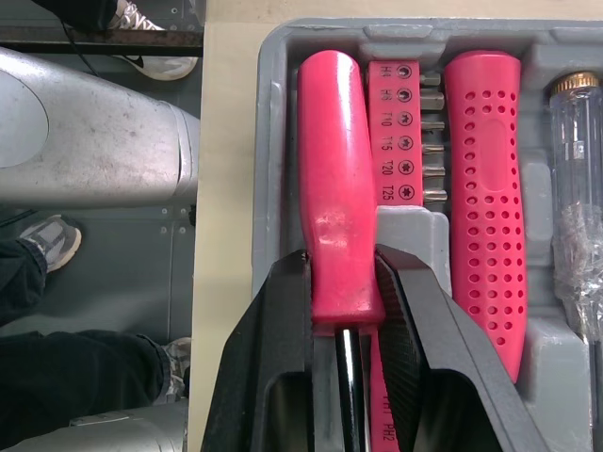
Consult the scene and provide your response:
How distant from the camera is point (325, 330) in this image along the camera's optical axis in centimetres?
8.9

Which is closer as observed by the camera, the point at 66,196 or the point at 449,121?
the point at 449,121

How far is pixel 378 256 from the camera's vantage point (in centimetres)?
9.2

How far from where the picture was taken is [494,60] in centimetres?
11.2

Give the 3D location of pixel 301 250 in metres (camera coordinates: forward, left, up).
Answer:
(0.095, 0.000, -0.006)

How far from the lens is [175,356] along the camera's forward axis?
2.290 feet

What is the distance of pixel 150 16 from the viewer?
2.919ft

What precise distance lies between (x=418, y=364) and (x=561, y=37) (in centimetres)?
11.4

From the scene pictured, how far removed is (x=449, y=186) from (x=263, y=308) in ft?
0.26

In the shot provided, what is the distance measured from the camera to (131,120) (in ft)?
0.84

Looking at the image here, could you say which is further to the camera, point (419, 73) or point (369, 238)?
point (419, 73)

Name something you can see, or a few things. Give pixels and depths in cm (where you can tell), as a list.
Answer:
- clear-handled screwdriver [580, 187]
- pink bit holder [387, 131]: 11.5 cm
- hammer [334, 236]: 9.1 cm
- perforated pink screwdriver handle [484, 187]: 11.1 cm

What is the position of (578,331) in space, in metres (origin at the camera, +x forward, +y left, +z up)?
(0.111, -0.084, -0.032)

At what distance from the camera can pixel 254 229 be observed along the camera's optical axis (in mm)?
110

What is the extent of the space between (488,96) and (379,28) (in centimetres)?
4.0

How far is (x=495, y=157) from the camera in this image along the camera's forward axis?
111mm

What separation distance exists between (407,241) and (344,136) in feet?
0.12

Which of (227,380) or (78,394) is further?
(78,394)
